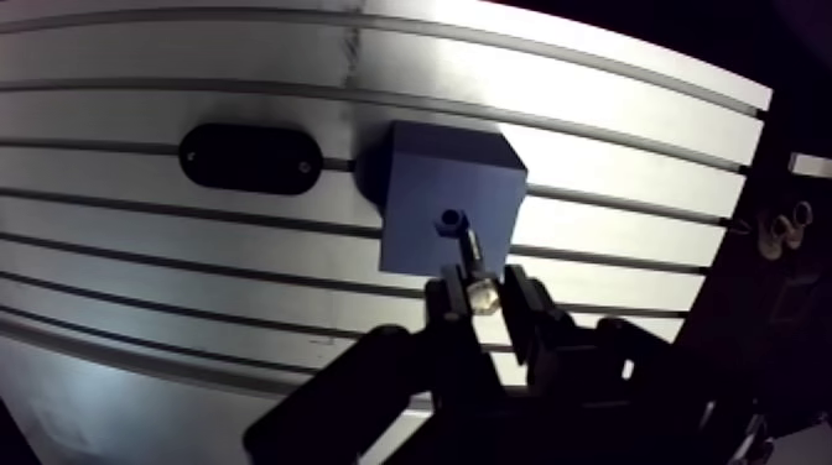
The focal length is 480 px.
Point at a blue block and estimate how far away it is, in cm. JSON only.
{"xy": [457, 170], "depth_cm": 25.1}
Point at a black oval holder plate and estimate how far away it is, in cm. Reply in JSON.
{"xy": [249, 158], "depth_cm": 30.5}
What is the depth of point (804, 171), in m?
1.267
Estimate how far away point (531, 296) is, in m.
0.150
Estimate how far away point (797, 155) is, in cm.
127.5
